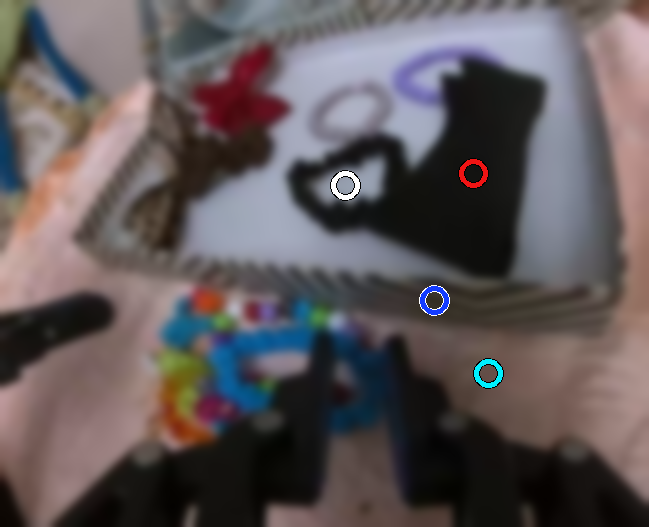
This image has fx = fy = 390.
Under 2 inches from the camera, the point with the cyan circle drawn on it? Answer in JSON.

{"result": false}

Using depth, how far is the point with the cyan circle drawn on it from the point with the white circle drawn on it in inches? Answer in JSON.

{"result_in": 4.8}

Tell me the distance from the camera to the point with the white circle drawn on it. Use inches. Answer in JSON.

{"result_in": 7.9}

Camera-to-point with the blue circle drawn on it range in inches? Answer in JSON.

{"result_in": 4.6}

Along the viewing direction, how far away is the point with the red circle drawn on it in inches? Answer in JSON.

{"result_in": 4.9}

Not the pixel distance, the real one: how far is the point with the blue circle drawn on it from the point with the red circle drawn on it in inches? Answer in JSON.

{"result_in": 1.8}

